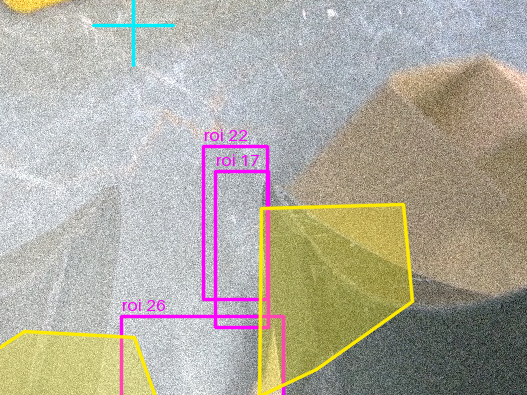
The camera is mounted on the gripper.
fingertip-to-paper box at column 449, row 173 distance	8 centimeters
